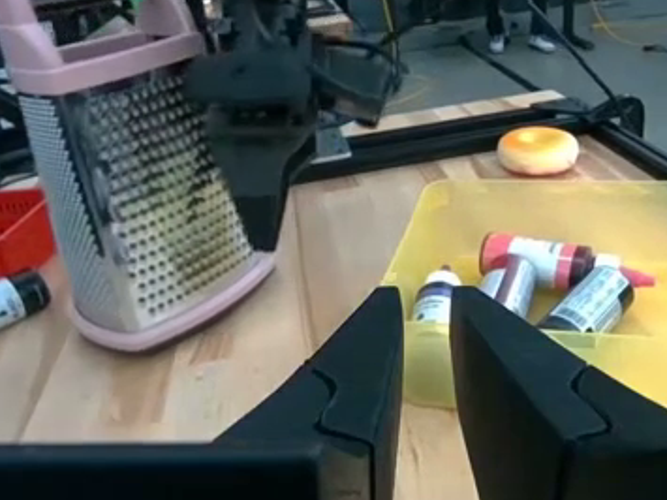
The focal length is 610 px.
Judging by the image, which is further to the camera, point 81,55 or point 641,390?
point 81,55

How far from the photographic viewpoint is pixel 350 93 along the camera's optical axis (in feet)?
1.294

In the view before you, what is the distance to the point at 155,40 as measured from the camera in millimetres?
390

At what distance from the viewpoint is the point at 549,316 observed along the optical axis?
36.9cm

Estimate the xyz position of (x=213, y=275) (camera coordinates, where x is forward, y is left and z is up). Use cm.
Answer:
(45.4, 8.6, -1.8)

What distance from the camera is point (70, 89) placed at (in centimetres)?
34.7

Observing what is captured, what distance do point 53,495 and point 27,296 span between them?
1.727 feet

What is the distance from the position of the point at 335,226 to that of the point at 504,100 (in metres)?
0.367

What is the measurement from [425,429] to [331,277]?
0.182 metres

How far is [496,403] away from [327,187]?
1.960 ft

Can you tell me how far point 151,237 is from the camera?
414 mm

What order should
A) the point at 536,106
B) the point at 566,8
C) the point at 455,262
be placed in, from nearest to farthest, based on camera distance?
the point at 455,262 → the point at 536,106 → the point at 566,8

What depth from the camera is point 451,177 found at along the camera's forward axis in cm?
65.1

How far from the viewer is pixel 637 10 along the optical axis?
164.06 inches

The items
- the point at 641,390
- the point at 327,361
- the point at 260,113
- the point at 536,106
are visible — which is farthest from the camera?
the point at 536,106

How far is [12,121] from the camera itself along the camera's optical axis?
0.633 m

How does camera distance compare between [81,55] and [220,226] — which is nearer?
[81,55]

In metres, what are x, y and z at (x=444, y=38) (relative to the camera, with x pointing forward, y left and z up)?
(4.419, -0.820, 1.560)

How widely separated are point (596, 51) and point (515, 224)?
13.462ft

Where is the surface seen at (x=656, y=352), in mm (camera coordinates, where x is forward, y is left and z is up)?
(290, -158, -50)

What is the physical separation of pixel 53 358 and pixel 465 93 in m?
3.091

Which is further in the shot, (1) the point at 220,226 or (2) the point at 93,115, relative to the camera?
(1) the point at 220,226

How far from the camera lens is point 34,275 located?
1.713 ft
